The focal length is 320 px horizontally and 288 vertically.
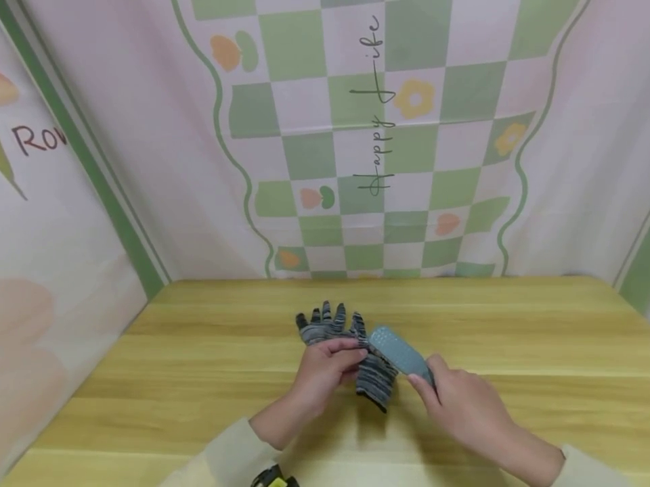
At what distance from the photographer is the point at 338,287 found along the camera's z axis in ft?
2.410

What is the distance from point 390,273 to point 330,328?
22.1 centimetres

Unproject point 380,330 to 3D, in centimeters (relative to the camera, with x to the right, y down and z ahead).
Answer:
(7.6, 13.3, 44.0)

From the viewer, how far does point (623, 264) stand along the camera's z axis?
2.036 ft

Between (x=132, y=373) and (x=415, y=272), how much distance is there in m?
0.593

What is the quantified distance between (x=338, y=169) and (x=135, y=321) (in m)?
0.545

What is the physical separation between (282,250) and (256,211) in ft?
0.404

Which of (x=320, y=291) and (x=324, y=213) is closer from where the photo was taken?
(x=324, y=213)

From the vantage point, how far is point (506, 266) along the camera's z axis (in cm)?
70.3

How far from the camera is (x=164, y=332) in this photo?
0.659 meters

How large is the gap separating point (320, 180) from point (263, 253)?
9.75 inches

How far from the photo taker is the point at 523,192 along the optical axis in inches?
23.41

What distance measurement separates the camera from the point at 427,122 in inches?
19.70

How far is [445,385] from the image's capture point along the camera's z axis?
14.20 inches

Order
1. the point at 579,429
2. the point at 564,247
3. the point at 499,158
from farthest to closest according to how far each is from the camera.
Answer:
the point at 564,247 → the point at 499,158 → the point at 579,429

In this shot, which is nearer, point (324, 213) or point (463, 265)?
point (324, 213)

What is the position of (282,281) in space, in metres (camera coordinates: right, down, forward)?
(-0.100, 0.103, 0.780)

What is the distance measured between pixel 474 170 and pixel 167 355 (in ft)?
2.192

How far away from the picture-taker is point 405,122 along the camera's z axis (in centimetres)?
50.2

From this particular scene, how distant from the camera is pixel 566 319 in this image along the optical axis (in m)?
0.597

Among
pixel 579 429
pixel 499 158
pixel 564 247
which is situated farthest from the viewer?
pixel 564 247

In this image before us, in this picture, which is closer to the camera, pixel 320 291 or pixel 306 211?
pixel 306 211

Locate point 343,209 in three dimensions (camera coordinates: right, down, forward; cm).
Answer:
(3.6, -7.3, 62.3)
